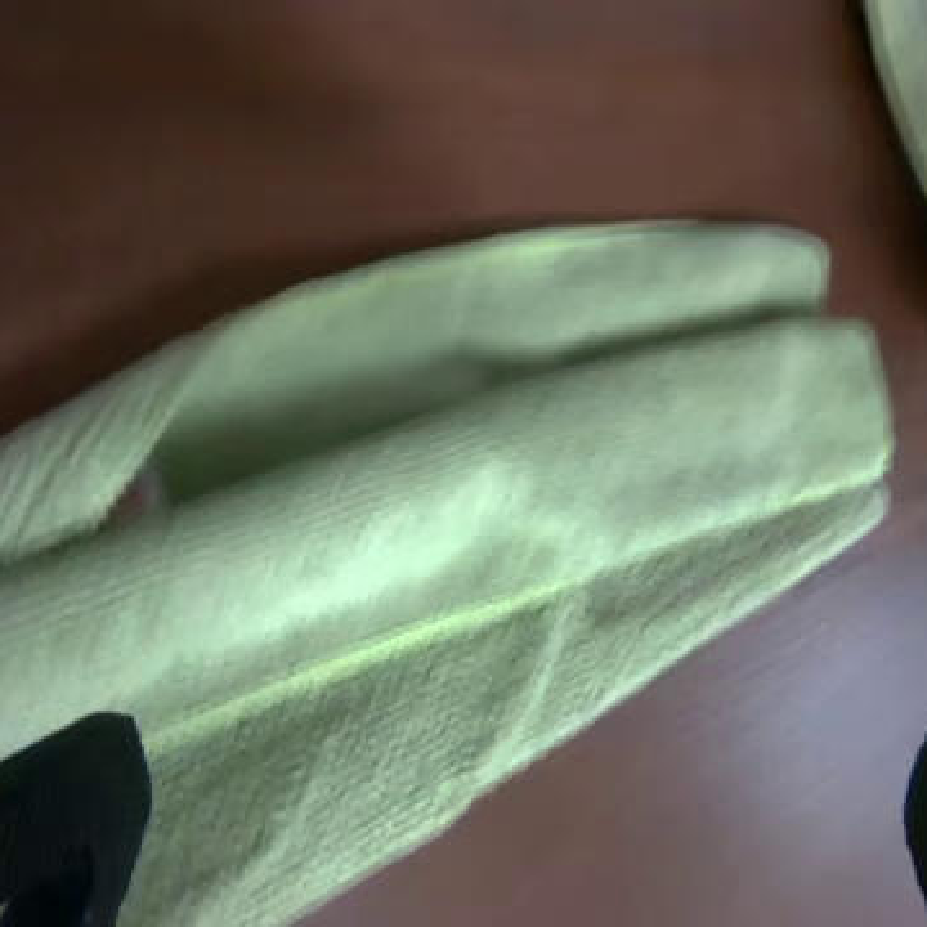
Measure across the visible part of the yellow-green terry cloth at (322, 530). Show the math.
Real size ≈ 12.3 cm
Edges: (206, 331), (478, 795)
Size in the image = sqrt((478 - 206)^2 + (795 - 331)^2) = 538 px
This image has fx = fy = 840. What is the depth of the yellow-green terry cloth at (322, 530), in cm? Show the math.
Distance from the camera = focal length * real size / size in the image = 840 * 12.3 / 538 = 19.2 cm
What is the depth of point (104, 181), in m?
0.175
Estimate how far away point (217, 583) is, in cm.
15.8
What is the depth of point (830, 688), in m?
0.329
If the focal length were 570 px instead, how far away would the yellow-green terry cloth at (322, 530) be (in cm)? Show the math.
Distance from the camera = focal length * real size / size in the image = 570 * 12.3 / 538 = 13.0 cm
